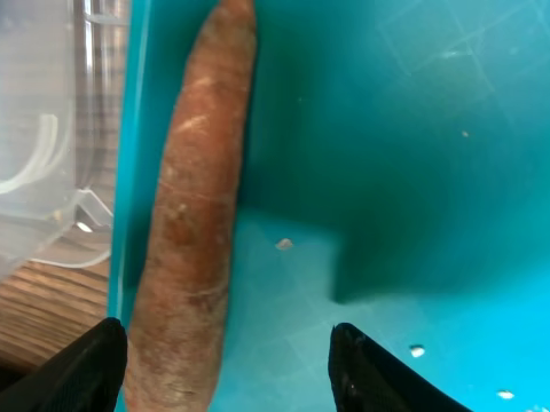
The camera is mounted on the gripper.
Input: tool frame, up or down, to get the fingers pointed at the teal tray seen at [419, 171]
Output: up
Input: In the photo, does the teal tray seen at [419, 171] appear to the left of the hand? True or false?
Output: false
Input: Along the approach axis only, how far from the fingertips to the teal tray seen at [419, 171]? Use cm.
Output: about 1.6 centimeters
